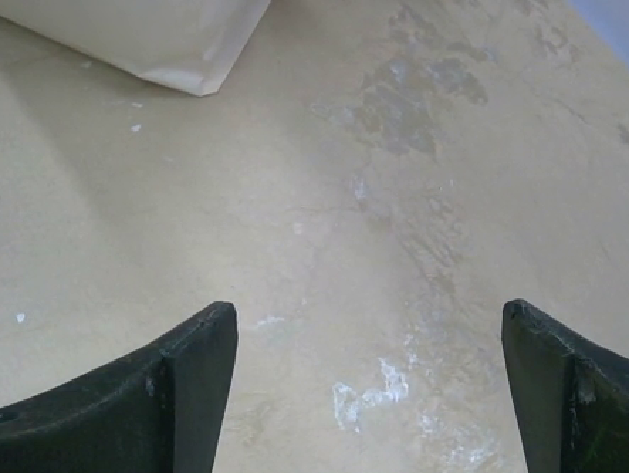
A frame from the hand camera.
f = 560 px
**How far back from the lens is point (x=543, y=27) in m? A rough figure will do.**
0.57 m from the camera.

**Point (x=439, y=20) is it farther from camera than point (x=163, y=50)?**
yes

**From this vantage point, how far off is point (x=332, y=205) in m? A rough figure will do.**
Close to 0.45 m.

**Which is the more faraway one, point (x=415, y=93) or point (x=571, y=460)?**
The farther one is point (x=415, y=93).

